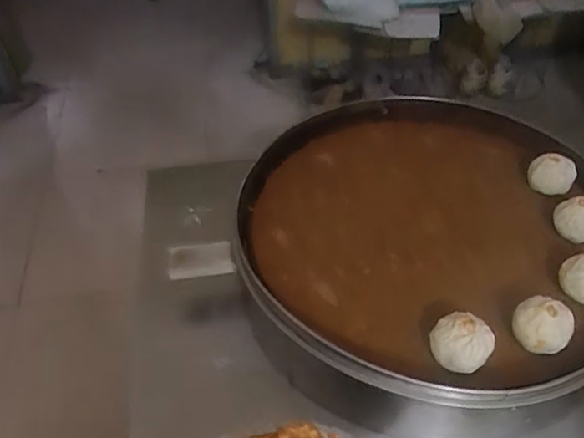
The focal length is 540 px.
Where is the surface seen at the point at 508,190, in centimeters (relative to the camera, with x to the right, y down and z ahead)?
(28.7, -3.8, 70.1)

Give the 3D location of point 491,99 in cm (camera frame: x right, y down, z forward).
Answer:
(96.1, -57.7, 254.3)

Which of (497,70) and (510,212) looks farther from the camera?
(497,70)

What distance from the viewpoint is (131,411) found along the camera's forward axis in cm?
152.6

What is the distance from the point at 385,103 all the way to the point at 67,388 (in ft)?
4.292

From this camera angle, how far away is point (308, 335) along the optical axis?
54.5 cm

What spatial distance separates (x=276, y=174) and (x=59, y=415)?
4.291 ft

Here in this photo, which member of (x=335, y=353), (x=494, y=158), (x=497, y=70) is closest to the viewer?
(x=335, y=353)

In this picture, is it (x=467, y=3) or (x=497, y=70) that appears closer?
(x=467, y=3)

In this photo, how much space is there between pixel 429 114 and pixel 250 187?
356mm

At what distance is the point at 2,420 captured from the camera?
1.642 metres

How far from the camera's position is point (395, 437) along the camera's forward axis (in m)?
0.569

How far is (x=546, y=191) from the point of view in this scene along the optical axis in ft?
2.324

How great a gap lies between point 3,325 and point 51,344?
0.706 ft

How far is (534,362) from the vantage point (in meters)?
0.597

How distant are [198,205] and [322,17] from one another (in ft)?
4.065

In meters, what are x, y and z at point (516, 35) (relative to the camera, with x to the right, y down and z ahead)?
(0.968, -0.790, 2.271)

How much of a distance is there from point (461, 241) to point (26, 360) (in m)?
1.506

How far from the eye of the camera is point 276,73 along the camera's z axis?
250.7cm

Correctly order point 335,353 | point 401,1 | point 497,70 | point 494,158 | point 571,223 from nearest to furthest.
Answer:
1. point 335,353
2. point 571,223
3. point 494,158
4. point 401,1
5. point 497,70

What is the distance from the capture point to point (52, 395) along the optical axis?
1.641m

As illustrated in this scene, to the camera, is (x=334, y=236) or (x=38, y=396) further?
(x=38, y=396)

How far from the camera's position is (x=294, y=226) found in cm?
65.4
